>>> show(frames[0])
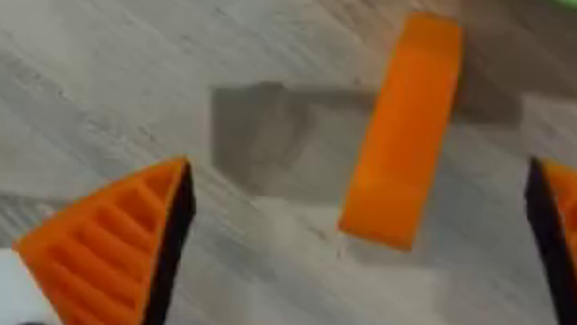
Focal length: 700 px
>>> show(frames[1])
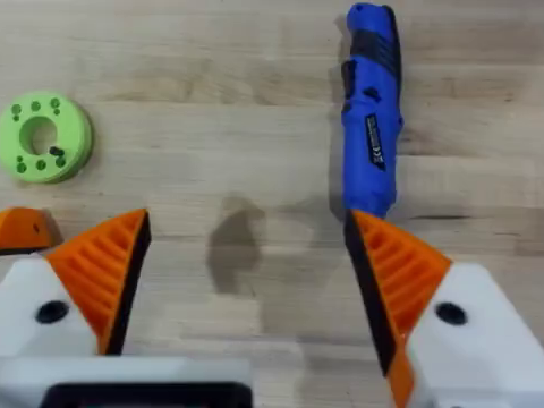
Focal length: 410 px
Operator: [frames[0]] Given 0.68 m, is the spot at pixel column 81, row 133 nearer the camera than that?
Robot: Yes.
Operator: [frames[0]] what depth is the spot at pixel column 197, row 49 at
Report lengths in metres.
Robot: 0.263 m.
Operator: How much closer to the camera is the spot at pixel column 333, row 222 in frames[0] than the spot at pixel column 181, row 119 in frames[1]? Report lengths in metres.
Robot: 0.127 m.
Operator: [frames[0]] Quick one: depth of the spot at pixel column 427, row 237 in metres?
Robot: 0.272 m.
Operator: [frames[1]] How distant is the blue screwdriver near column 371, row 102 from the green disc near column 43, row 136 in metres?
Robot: 0.317 m.
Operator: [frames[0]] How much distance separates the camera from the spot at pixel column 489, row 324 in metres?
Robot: 0.282 m.
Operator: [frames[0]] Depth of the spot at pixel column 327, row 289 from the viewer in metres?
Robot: 0.293 m.
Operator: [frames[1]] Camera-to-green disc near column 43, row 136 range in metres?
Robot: 0.400 m.
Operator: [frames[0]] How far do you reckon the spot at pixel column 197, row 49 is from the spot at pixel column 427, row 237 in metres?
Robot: 0.114 m.
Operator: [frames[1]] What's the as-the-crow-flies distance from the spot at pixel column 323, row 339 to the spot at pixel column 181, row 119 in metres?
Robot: 0.254 m.
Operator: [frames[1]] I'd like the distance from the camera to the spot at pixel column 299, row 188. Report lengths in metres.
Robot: 0.406 m.
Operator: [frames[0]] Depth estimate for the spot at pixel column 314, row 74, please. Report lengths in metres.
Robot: 0.256 m.
